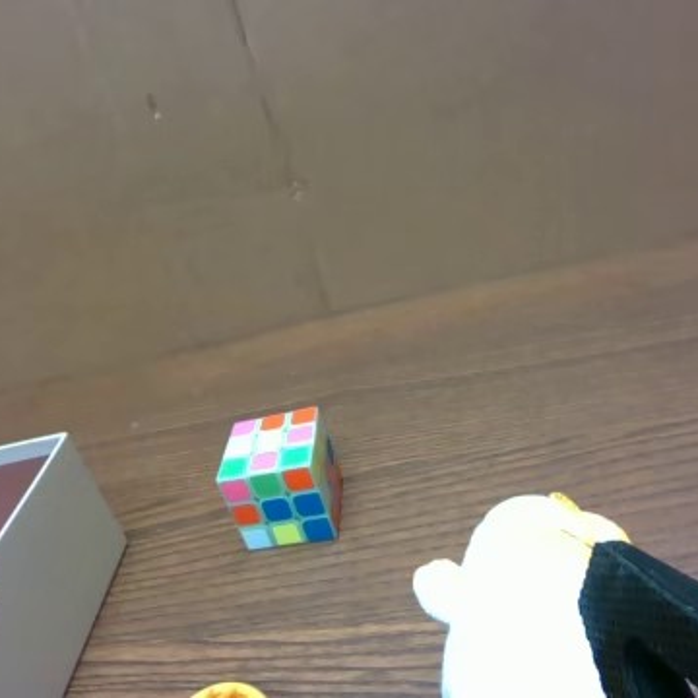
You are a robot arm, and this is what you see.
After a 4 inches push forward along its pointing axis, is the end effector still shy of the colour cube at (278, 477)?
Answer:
Yes
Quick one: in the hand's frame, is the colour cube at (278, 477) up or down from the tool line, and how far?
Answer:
Down by 5.3 inches
